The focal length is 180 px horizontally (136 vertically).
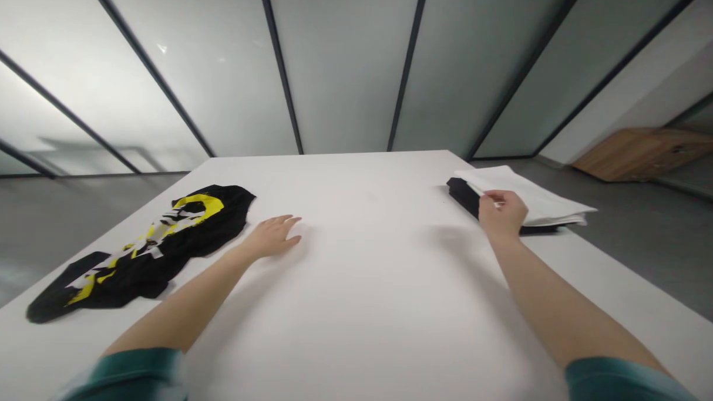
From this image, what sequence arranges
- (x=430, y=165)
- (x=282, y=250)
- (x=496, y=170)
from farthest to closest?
(x=430, y=165) > (x=496, y=170) > (x=282, y=250)

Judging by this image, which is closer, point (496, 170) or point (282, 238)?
point (282, 238)

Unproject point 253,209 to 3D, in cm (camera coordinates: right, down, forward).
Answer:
(-31.7, 3.8, 53.4)

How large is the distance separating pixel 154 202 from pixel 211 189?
17.7cm

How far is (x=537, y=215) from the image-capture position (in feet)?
1.52

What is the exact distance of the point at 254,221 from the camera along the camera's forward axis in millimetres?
491

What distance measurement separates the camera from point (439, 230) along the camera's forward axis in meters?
0.49

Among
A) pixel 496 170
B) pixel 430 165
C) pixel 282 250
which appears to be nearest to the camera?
pixel 282 250

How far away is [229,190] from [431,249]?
0.66m

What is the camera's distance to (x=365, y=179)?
0.66 meters

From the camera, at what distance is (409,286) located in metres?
0.35

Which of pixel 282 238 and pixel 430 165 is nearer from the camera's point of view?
pixel 282 238

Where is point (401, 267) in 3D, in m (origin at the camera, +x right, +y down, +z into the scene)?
(0.088, 0.180, 0.378)

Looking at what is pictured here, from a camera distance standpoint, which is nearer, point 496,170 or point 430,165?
point 496,170

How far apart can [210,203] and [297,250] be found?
38.5 centimetres

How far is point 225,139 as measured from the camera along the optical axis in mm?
1845

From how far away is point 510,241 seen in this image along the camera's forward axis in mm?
342

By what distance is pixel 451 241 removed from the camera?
457mm

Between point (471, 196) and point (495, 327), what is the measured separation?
40.0cm

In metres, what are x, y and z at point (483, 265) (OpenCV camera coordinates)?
(0.263, 0.179, 0.409)

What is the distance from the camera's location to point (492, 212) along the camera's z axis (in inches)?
14.29

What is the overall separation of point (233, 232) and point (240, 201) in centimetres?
16.3

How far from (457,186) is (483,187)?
0.07 metres
